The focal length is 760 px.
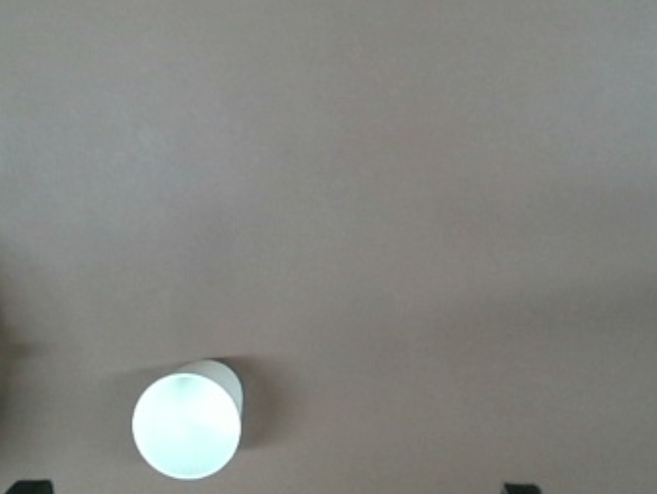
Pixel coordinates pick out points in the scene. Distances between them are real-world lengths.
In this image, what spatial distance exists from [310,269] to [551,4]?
278mm

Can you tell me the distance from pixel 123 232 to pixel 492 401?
0.326 m

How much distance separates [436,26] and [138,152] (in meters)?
0.254

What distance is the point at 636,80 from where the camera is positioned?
58.2cm

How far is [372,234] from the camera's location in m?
0.598

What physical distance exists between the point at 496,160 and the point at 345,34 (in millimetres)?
154

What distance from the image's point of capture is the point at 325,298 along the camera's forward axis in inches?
23.78

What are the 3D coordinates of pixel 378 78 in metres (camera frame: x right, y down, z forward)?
(0.039, -0.131, 0.587)

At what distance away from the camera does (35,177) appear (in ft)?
1.972

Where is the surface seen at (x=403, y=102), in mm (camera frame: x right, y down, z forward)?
(58, -113, 588)

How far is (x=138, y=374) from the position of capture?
2.014 feet

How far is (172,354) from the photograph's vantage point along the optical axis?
0.612 m

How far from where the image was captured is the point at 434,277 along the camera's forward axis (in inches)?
23.63

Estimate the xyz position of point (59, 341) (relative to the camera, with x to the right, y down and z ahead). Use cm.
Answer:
(-22.0, 7.7, 61.3)

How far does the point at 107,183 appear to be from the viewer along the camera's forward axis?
0.600 metres

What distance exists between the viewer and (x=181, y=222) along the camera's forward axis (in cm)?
60.2

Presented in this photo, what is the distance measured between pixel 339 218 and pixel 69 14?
0.875 feet

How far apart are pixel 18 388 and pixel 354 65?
378 mm
